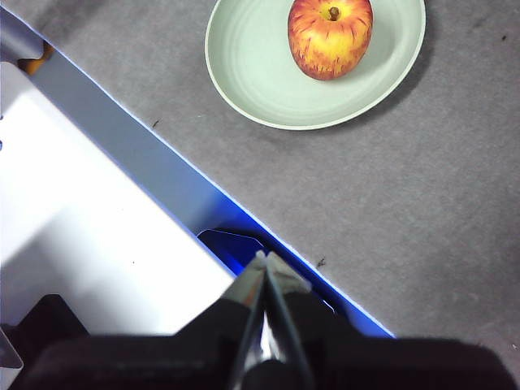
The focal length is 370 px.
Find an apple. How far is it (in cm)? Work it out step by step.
Position in the image: (330, 37)
Edges: (288, 40), (370, 40)
Size in pixels = 370 - 288 = 82 px
Physical size ≈ 6.6 cm
Distance from the camera = focal length · physical size / size in pixels = 370 · 6.6 / 82 = 29.8 cm
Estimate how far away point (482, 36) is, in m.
0.322
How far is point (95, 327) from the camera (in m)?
0.343
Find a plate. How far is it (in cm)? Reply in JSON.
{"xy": [260, 72], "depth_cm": 36.9}
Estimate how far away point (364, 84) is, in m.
0.336
